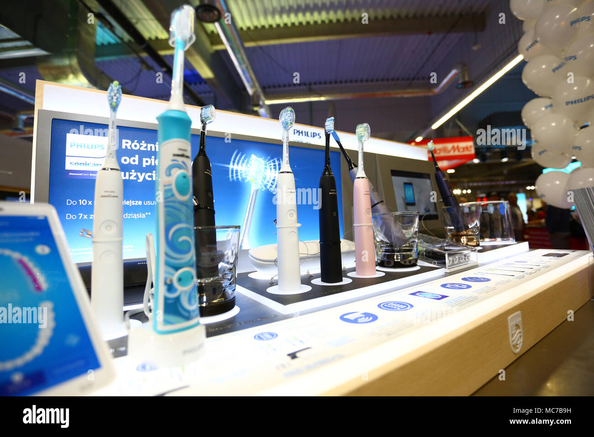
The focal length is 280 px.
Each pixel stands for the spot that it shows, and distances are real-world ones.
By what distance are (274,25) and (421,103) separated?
3.74 meters

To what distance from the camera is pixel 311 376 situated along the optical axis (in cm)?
25

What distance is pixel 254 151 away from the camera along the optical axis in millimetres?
844

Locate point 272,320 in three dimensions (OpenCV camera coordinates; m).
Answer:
(-0.04, 0.15, 0.42)

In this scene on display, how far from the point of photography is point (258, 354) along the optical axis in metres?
0.31

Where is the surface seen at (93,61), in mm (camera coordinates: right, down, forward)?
(-2003, -1544, 2764)

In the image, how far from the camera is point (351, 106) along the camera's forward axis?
580 centimetres

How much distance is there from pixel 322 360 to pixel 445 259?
564 mm

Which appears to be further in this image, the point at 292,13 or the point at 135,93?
the point at 135,93

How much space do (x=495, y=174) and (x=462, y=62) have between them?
884cm

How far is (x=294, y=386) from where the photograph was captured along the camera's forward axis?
241 millimetres

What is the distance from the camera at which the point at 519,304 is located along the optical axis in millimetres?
449

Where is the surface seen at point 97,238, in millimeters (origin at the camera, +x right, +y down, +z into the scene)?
(-270, 27, 379)

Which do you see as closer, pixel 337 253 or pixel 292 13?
pixel 337 253

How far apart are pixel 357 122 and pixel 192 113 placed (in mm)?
5450

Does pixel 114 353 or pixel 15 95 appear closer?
pixel 114 353

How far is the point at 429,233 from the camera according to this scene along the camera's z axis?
3.90ft

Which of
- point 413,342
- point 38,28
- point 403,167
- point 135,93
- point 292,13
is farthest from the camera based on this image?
point 135,93

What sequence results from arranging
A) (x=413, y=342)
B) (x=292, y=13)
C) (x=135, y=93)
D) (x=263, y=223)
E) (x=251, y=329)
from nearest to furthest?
1. (x=413, y=342)
2. (x=251, y=329)
3. (x=263, y=223)
4. (x=292, y=13)
5. (x=135, y=93)

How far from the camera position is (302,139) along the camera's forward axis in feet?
3.22

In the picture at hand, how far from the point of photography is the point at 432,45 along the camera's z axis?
4.05 m

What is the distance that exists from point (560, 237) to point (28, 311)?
14.0 feet

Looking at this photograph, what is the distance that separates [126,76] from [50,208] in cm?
524
